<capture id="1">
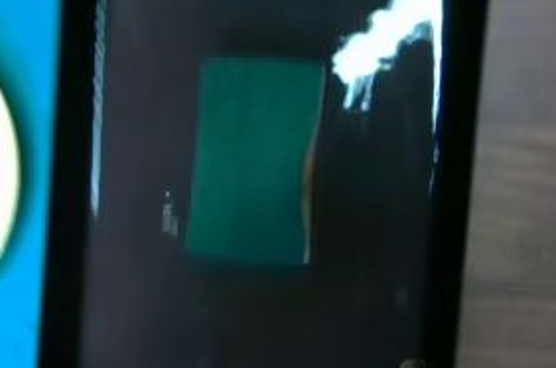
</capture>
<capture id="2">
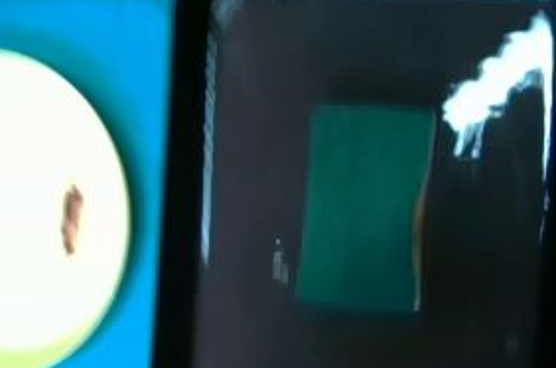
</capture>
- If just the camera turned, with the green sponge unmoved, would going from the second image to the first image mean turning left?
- no
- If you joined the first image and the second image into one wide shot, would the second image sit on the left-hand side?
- yes
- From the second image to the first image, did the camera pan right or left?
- right
